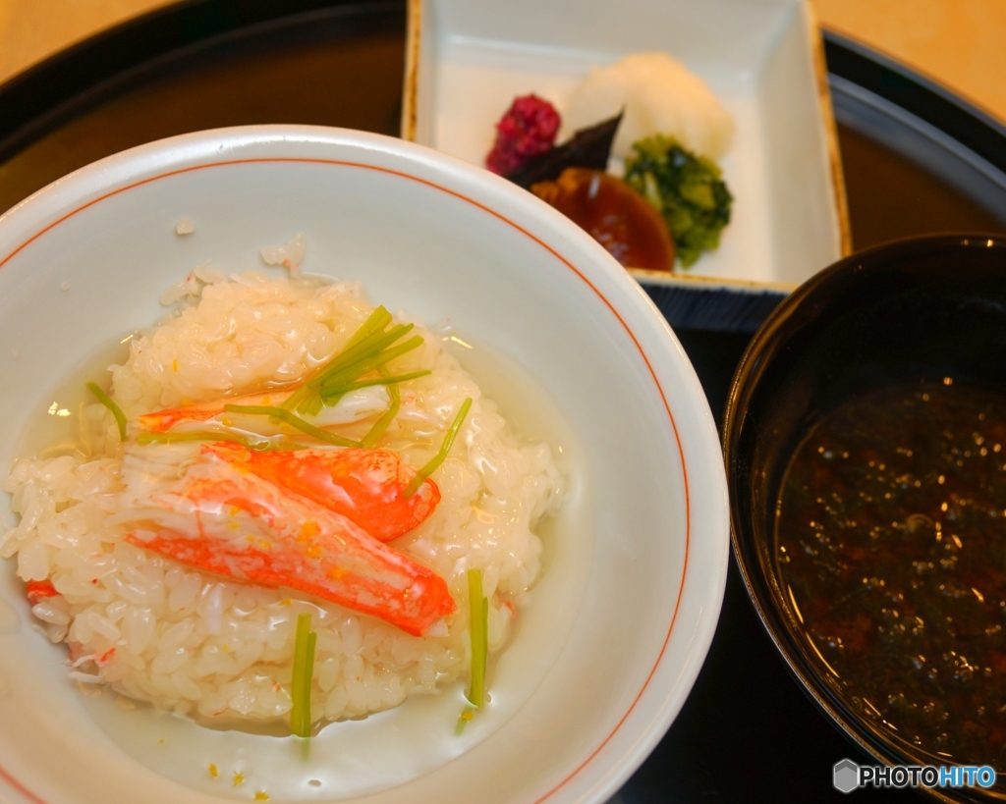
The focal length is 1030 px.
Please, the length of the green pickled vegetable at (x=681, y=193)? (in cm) 3 cm.
